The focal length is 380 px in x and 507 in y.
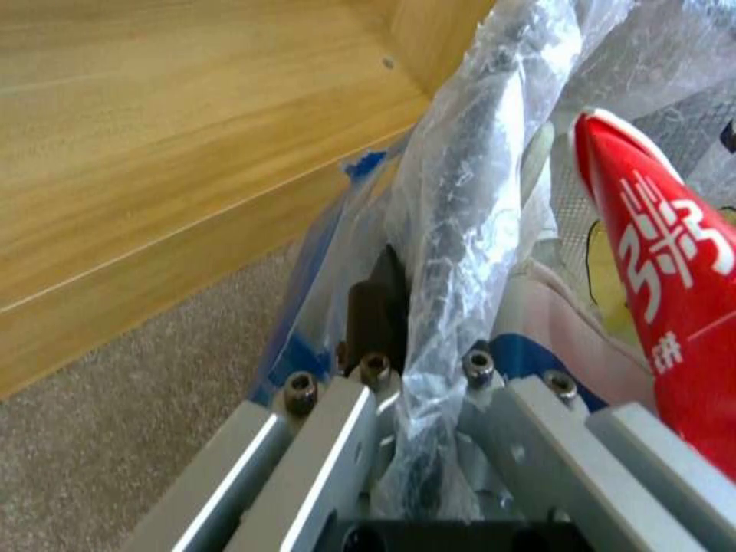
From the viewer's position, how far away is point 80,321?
248 millimetres

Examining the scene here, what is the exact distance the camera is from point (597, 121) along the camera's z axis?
6.10 inches

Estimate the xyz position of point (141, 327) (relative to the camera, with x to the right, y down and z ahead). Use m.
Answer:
(-0.181, 0.029, 0.298)

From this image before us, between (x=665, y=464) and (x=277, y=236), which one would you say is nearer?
(x=665, y=464)

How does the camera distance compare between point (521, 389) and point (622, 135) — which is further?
point (622, 135)

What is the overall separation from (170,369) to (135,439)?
4.4cm

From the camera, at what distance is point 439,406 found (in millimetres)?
99

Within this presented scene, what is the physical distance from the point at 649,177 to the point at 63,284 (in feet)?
0.973

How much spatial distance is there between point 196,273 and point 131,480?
12.1 centimetres

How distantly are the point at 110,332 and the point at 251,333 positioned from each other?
0.105m

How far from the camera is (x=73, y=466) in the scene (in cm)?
25.3

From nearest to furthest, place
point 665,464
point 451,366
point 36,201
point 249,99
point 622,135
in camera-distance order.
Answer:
point 665,464, point 451,366, point 622,135, point 36,201, point 249,99

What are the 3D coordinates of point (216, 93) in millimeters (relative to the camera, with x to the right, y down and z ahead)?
(-126, -117, 313)

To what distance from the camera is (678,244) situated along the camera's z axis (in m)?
0.127

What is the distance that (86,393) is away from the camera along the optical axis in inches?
10.59

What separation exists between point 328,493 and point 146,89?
308mm

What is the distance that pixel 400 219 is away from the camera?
129 mm

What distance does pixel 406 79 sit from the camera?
42.3 cm

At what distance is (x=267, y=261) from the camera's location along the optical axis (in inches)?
14.20

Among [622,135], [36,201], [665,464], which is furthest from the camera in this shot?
[36,201]

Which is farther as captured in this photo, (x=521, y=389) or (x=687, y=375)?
(x=687, y=375)

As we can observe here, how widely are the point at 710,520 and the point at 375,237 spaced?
0.343ft

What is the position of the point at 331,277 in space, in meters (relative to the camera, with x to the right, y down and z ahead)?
(-0.014, -0.001, 0.156)
